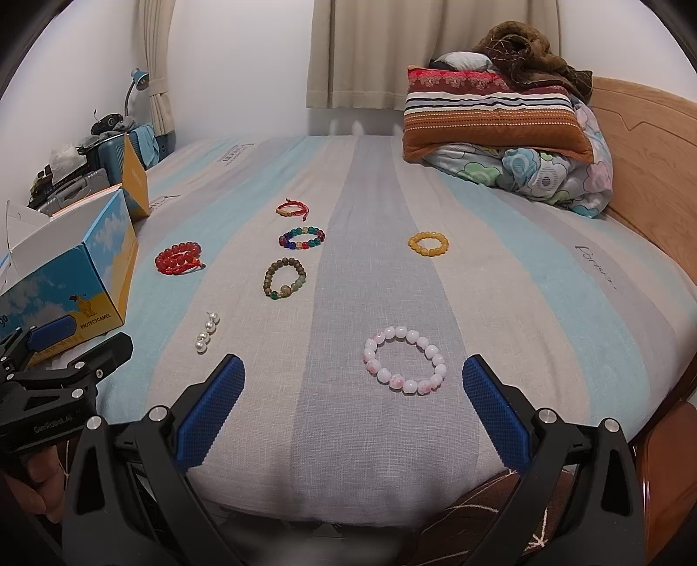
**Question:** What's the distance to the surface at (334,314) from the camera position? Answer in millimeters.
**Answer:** 274 millimeters

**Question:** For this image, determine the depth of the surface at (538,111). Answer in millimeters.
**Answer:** 551 millimeters

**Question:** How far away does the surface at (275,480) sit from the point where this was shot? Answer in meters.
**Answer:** 0.145 meters

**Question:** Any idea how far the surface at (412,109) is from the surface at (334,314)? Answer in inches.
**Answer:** 34.4 inches

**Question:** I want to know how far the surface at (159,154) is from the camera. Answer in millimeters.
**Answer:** 1069 millimeters

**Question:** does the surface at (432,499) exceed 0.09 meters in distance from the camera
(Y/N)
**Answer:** Y

